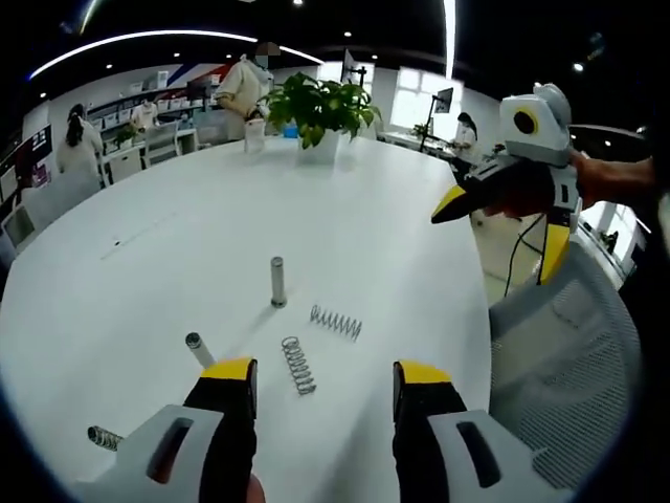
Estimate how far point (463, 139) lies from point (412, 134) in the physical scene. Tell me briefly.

Estimated: 1213 mm.

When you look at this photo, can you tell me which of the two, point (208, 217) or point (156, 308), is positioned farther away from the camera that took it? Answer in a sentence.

Point (208, 217), it's more distant.

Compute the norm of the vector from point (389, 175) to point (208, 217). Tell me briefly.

Just about 594 mm.

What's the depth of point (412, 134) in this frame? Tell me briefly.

Roughly 3528 mm from the viewpoint.

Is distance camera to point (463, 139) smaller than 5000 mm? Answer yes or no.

yes

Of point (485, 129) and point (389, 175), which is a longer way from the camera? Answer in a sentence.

The farther one is point (485, 129).

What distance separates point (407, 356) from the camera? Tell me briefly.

193 mm.

